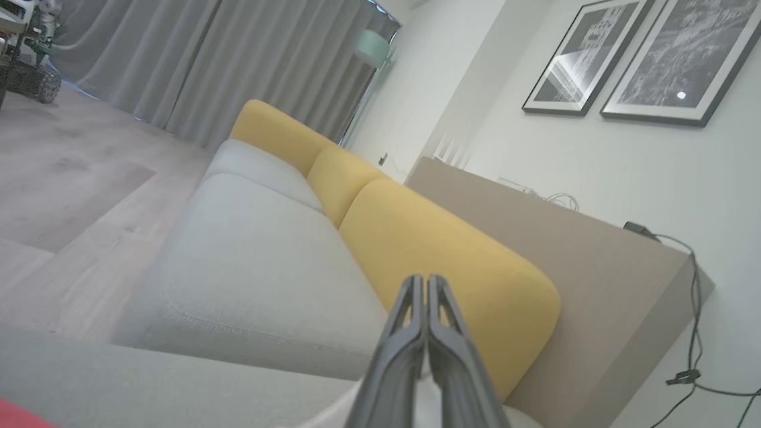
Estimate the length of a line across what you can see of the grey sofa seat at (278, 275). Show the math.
True size ≈ 52.8 cm
Edge pixels: (159, 257), (373, 290)
Size in the image = √((373 − 159)² + (290 − 257)²) = 217 px
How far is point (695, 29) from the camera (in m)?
1.198
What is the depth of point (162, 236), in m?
1.299
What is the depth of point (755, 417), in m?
0.700
